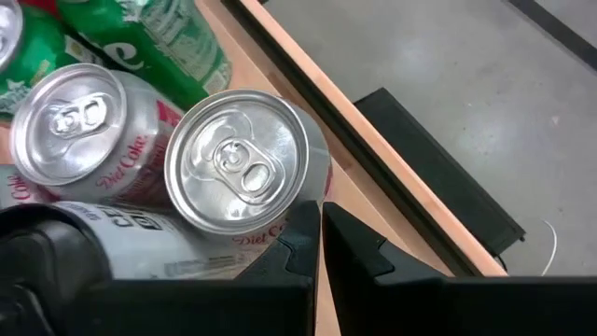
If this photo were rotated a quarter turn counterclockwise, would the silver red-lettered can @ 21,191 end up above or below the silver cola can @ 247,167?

Below.

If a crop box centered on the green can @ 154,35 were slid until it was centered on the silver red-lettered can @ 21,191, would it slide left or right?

Left.

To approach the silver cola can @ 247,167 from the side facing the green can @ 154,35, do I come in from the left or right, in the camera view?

Left.

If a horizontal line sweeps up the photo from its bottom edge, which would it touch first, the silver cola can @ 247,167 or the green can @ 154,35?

The silver cola can.

